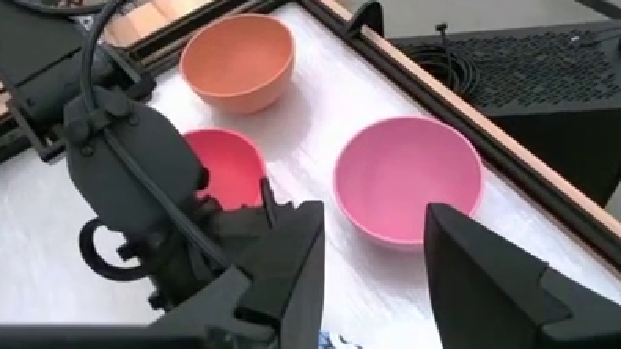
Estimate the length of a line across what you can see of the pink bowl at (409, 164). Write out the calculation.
True size ~ 15.0 cm
Opposite edges: (349, 218), (464, 138)
Size in the image = sqrt((464 - 349)**2 + (218 - 138)**2) = 140 px
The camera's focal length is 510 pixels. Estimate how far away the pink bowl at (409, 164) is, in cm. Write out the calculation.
Distance from the camera = focal length * true size / size in the image = 510 * 15.0 / 140 = 54.6 cm
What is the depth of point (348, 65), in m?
0.731
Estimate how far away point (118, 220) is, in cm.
30.0
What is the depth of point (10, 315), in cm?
55.9
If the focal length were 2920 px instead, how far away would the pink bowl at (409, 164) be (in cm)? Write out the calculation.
Distance from the camera = focal length * true size / size in the image = 2920 * 15.0 / 140 = 312.9 cm
